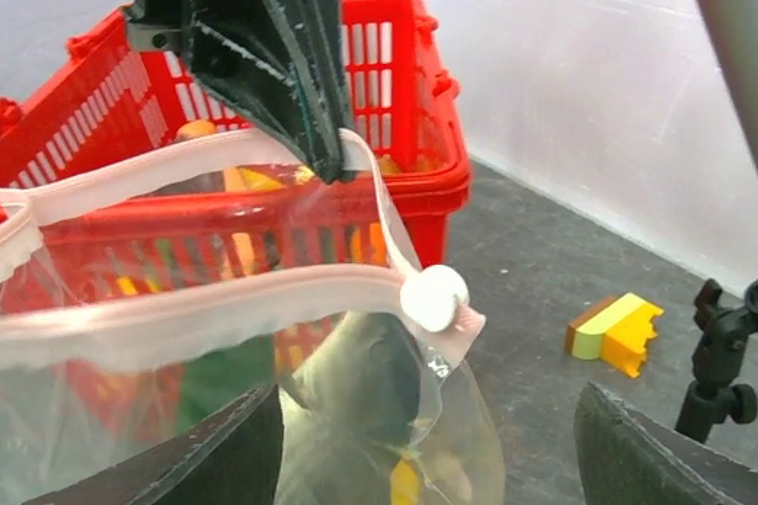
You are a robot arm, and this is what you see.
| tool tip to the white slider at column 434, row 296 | 1.1 in |
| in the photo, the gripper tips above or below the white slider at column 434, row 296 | below |
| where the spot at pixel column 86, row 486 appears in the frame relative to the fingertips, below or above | below |
